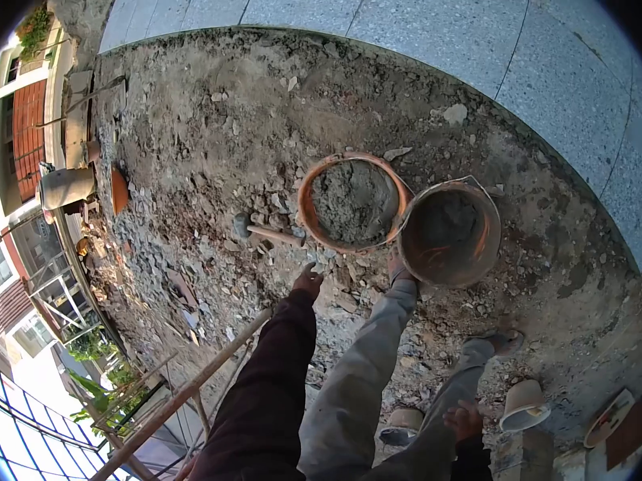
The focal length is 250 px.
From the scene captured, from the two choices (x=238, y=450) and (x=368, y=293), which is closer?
(x=238, y=450)

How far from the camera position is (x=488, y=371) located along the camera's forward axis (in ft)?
2.325

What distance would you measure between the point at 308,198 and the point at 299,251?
314mm

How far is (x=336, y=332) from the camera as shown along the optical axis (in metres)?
0.982

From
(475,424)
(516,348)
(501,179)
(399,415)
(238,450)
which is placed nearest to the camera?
(238,450)

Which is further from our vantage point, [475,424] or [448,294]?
[448,294]

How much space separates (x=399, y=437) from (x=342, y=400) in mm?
954

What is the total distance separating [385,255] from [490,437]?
133.3 cm

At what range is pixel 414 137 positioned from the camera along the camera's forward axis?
0.573m

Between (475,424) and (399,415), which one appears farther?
(399,415)

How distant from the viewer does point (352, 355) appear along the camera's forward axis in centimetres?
50.2

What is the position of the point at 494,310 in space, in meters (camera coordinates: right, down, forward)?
(0.568, 0.216, 0.634)

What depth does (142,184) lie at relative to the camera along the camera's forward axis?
50.61 inches

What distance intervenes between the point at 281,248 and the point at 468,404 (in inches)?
30.97

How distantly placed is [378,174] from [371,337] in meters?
0.374

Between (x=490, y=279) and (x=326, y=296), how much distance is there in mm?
583

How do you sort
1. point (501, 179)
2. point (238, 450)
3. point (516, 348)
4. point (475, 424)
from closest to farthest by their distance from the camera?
point (238, 450)
point (475, 424)
point (501, 179)
point (516, 348)

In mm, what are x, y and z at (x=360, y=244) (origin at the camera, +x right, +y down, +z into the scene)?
(97, 10, 604)

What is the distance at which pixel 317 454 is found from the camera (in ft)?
1.059

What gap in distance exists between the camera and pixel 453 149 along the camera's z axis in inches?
21.43

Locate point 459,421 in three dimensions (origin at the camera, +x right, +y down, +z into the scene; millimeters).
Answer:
(284, 356, 335)

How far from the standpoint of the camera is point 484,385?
2.458 feet

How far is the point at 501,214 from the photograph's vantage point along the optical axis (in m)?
0.534
